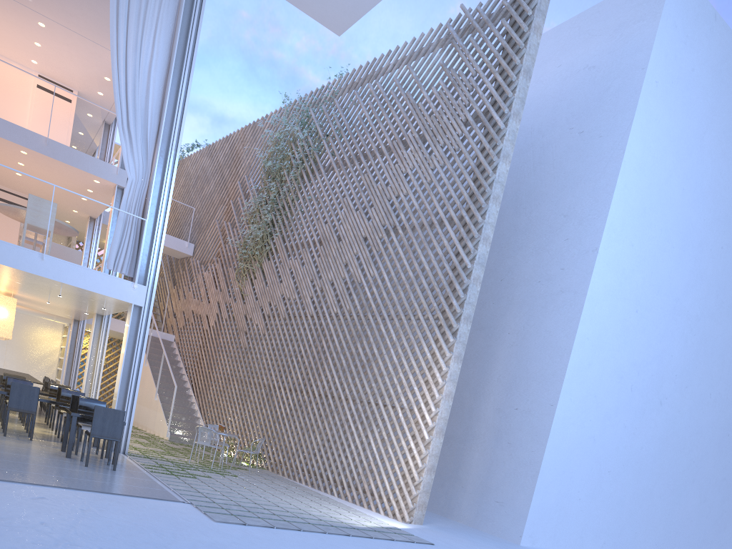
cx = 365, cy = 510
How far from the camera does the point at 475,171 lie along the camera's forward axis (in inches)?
177

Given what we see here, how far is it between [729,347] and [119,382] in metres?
5.97

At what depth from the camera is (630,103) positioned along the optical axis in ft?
15.2

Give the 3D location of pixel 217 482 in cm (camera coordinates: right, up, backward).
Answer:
(-116, 23, -461)

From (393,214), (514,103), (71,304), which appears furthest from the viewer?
(71,304)

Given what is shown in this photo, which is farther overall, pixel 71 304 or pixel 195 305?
pixel 195 305

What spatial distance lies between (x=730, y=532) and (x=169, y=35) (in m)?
7.53

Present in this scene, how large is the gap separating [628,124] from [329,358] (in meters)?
3.08

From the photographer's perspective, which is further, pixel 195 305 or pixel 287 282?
pixel 195 305

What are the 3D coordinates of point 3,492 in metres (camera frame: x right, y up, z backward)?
(-1.69, 0.08, -2.74)

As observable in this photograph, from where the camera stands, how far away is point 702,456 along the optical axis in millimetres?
6300

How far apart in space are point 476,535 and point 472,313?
1817 mm

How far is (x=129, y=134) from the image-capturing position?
182 inches

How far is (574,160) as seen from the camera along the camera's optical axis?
16.5 feet

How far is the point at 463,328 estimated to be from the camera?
15.2 ft

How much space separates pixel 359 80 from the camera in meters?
5.89

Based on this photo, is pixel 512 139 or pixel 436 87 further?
pixel 436 87

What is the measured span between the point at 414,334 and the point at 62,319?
17.0ft

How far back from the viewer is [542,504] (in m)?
5.08

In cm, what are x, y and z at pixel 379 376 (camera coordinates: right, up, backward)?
(12, 118, -516)

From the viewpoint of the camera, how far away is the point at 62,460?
3.97 metres

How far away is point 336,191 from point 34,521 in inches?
193

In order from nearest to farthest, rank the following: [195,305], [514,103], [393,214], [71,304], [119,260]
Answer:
[514,103], [119,260], [393,214], [71,304], [195,305]
